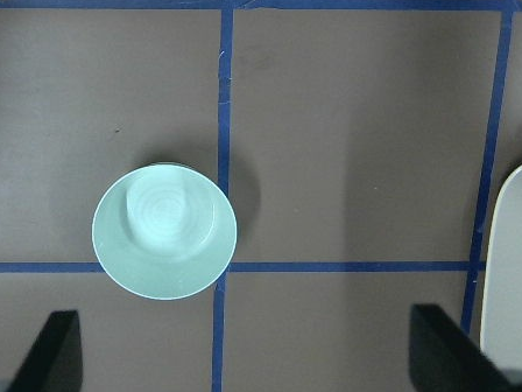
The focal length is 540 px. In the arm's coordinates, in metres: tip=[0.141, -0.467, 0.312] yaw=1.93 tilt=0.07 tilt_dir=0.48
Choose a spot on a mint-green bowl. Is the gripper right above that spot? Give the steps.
Mint-green bowl: at (164, 222)
Spot straight below the gripper: (213, 133)
Gap right in the image ≈ -0.045 m
Gap up in the image ≈ -0.080 m
Image right, in the arm's axes = (cos(yaw), sin(yaw)) = (cos(1.93), sin(1.93)) = (-0.352, 0.936)
Image up, in the arm's axes = (-sin(yaw), cos(yaw)) = (-0.936, -0.352)
Move = gap right × image right + gap up × image up = -0.045 × (-0.352, 0.936) + (-0.080) × (-0.936, -0.352) = (0.091, -0.014) m
New position = tip + move = (0.141, -0.467) + (0.091, -0.014) = (0.232, -0.481) m
Distance to move = √(0.091² + (-0.014)²) = 0.092 m
Lined up (within 0.02 m)? 0.092 ≥ 0.02, so no
